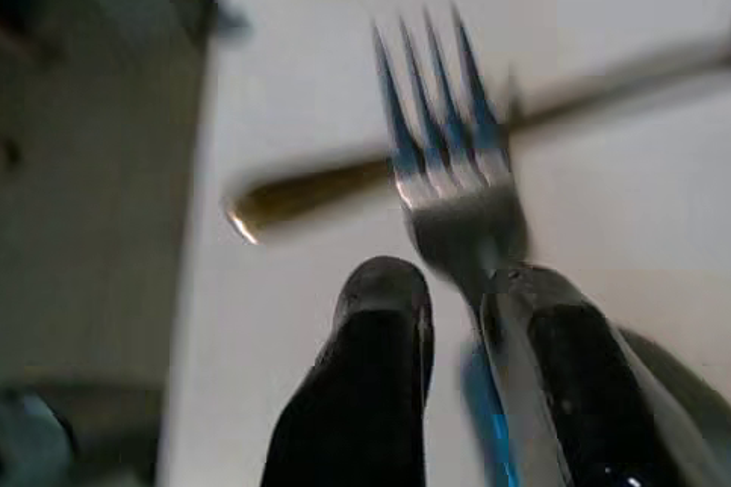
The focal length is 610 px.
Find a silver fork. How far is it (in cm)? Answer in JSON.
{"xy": [457, 185], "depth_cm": 13.9}
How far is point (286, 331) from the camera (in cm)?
13.3
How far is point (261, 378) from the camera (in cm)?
12.9
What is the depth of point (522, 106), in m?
0.147
